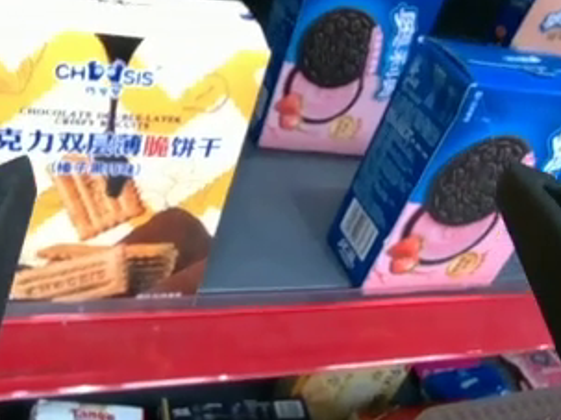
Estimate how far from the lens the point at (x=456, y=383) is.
The depth is 0.688 metres.
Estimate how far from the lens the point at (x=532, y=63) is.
The depth is 0.305 metres.
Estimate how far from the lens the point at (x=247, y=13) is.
The depth is 0.238 metres.
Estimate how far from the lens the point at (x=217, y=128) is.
The depth is 0.237 metres.
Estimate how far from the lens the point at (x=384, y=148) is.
The depth is 0.327 metres.
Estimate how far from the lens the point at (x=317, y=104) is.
The depth is 0.427 metres.
